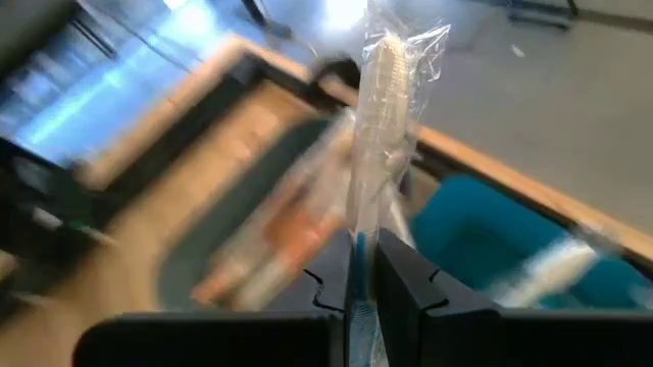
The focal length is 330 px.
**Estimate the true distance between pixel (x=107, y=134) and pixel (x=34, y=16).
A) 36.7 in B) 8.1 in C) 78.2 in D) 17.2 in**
C) 78.2 in

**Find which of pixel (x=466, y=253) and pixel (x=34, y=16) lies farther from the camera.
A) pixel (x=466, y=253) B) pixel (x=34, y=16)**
B) pixel (x=34, y=16)

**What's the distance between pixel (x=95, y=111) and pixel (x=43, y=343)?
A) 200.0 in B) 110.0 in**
B) 110.0 in

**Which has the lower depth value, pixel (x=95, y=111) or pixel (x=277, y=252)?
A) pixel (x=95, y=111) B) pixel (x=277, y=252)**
B) pixel (x=277, y=252)

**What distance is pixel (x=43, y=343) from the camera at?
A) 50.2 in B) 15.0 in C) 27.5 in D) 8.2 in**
B) 15.0 in

